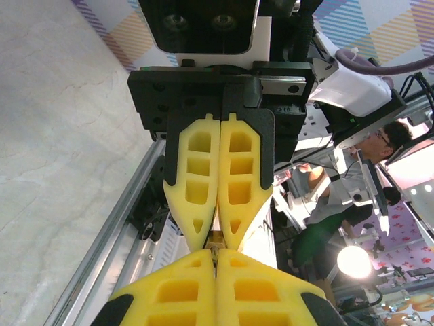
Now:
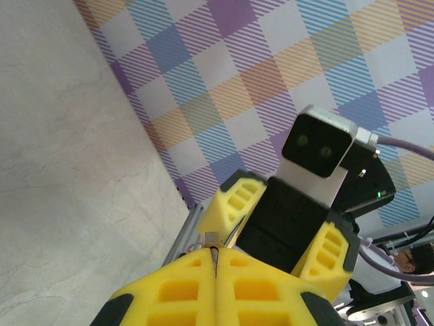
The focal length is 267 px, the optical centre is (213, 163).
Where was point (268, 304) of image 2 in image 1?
on the gripper
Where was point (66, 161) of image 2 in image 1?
[12, 64]
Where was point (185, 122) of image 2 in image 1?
[145, 28]
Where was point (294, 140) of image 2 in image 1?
moved
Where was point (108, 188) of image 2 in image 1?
[68, 93]
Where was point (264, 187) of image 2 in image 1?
moved
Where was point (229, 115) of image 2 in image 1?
hidden
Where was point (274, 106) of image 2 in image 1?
out of view
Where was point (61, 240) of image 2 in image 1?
[24, 136]
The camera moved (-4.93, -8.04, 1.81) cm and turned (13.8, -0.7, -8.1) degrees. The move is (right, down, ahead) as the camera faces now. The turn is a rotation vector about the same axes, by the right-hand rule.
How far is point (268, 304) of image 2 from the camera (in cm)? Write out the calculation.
Match in image 1: it moves with the camera, so can't triangulate
Depth ≈ 5.9 cm
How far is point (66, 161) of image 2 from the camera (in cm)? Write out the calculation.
Match in image 1: (12, 64)
Lens distortion: small
Corrected for the turn = (12, 64) rotated by (-13.8, 0.7, 8.1) degrees = (41, 108)
Parallax in y = 108 - 161 = -53 px
Pixels from centre = 108 - 163 = -55 px
Depth = (focal length × move down - pixels from centre × move ahead) / parallax = (267 × (-8.04) - (-55) × 1.81) / (-53) = (-2146.68 - (-99.55)) / (-53) = -2047.13 / (-53) = 38.6 cm
